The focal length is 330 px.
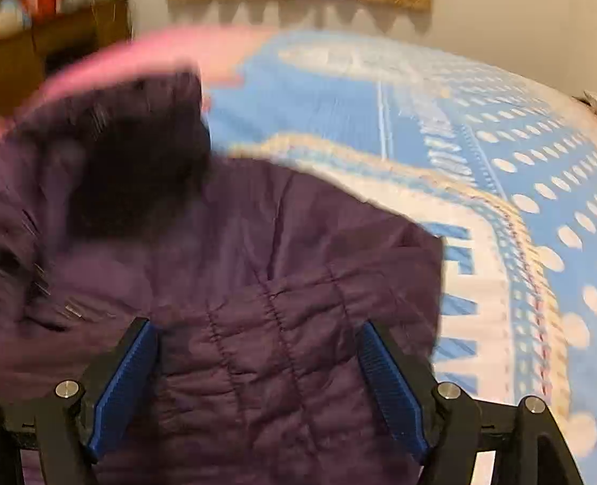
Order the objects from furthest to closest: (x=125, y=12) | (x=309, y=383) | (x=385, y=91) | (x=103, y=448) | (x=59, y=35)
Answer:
(x=125, y=12) → (x=59, y=35) → (x=385, y=91) → (x=309, y=383) → (x=103, y=448)

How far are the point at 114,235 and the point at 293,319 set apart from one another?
12.4 centimetres

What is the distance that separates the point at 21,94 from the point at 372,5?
170.8cm

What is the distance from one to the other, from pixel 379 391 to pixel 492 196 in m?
0.25

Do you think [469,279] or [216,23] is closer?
[469,279]

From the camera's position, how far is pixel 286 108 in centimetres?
36.6

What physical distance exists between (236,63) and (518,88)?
2.174 feet

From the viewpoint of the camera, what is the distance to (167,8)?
4.693 feet

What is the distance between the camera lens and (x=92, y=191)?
0.17m

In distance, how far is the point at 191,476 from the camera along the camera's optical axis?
0.279ft

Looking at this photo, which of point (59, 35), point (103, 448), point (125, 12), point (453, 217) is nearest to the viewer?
point (103, 448)

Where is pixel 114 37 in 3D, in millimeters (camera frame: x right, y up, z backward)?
(-1031, 1203, -1428)

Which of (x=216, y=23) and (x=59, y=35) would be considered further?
(x=216, y=23)

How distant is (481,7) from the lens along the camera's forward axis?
3.641ft

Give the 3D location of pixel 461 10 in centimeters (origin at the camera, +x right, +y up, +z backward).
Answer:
(83.4, 108.7, -115.5)

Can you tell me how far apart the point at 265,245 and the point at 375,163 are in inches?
6.51

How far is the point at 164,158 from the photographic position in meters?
0.19

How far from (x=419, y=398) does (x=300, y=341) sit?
4.9 centimetres

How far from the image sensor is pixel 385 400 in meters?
0.08

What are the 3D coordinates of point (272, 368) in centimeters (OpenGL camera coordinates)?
(-0.8, -4.2, -10.5)

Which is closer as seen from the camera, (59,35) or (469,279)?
(469,279)

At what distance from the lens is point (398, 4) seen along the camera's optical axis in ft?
3.91

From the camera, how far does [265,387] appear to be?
0.10 meters
